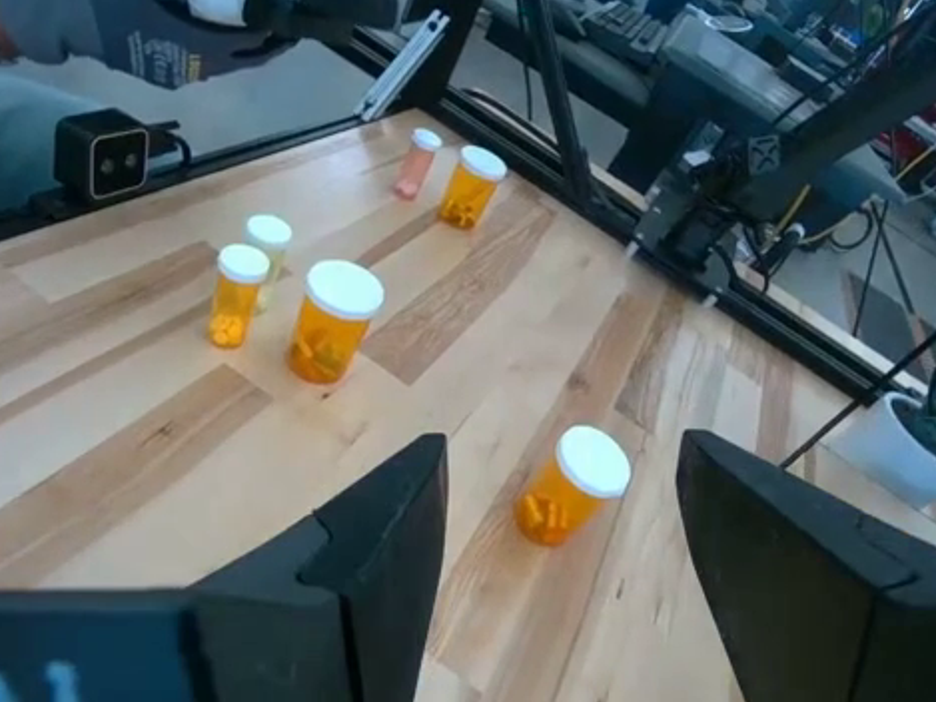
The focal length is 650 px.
- Tell which is farther away: the small pink bottle at (428, 144) or the small orange bottle at (583, 477).
- The small pink bottle, it's more distant.
- width of the white cap at (344, 288)?
- 4.4 centimetres wide.
- distance camera the white cap at (344, 288)
- Roughly 37.0 centimetres.
- Let's figure out how wide the small orange bottle at (583, 477) is.
- I'd estimate 3.7 centimetres.
